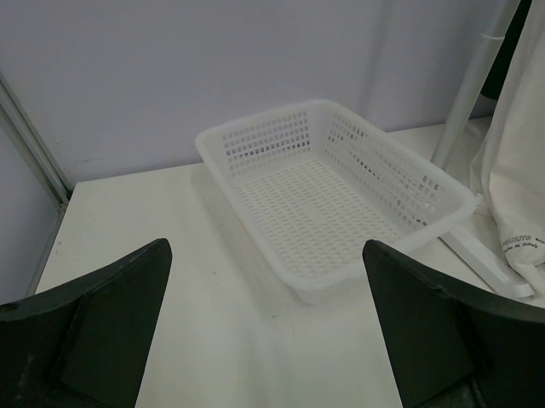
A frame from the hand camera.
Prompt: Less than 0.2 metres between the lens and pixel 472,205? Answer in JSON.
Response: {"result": false}

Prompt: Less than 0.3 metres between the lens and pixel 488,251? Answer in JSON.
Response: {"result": false}

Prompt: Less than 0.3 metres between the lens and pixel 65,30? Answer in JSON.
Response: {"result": false}

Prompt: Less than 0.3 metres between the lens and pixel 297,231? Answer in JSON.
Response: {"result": false}

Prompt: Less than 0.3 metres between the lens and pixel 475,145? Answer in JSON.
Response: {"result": false}

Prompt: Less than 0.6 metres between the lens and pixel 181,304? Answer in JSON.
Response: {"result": true}

